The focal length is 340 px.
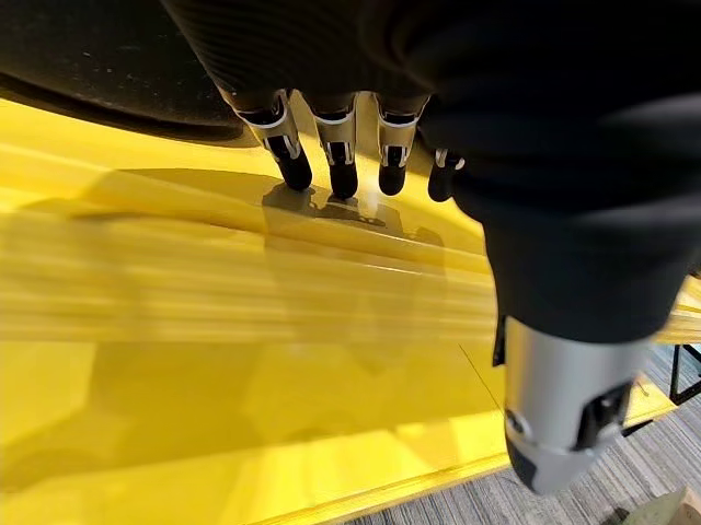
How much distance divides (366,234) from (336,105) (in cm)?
4.6

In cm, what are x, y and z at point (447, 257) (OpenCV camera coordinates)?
(3.8, -1.0, 14.6)

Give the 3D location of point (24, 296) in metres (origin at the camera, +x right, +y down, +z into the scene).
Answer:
(-0.096, 0.004, 0.099)

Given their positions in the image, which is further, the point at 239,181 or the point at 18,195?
the point at 239,181

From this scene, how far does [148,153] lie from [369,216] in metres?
0.092

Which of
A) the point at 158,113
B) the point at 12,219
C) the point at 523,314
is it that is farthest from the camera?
the point at 158,113

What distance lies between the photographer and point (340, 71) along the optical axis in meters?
0.077

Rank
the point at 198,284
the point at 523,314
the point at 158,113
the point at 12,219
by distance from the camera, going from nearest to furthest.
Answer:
1. the point at 523,314
2. the point at 12,219
3. the point at 198,284
4. the point at 158,113

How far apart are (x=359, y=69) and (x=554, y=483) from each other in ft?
0.336

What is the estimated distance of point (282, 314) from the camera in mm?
132

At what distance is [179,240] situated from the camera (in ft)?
0.347

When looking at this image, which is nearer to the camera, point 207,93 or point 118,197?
point 118,197

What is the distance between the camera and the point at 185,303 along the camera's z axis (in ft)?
0.389

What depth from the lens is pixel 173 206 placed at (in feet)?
0.352

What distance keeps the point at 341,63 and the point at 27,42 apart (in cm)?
14.0

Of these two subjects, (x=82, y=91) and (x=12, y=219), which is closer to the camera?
(x=12, y=219)

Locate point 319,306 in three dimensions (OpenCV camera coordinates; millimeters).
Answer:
(-15, 10, 135)

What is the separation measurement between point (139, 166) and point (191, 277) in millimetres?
50

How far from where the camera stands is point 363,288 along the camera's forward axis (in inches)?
5.30

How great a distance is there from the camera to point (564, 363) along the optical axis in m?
0.062

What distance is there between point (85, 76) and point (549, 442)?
20.3 centimetres

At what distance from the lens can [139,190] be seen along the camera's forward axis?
0.103m

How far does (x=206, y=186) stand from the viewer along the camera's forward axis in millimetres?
124
